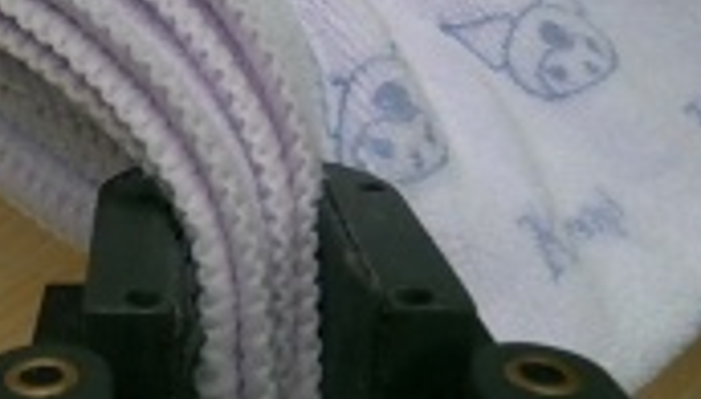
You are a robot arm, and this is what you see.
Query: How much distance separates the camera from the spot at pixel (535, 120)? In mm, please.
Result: Roughly 147 mm.
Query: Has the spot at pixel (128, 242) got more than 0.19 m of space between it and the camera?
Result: No.
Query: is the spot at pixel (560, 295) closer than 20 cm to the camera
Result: Yes.
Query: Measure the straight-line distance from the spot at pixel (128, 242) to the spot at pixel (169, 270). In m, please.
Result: Roughly 0.006 m.
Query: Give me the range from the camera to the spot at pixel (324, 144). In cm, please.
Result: Roughly 10.3 cm.
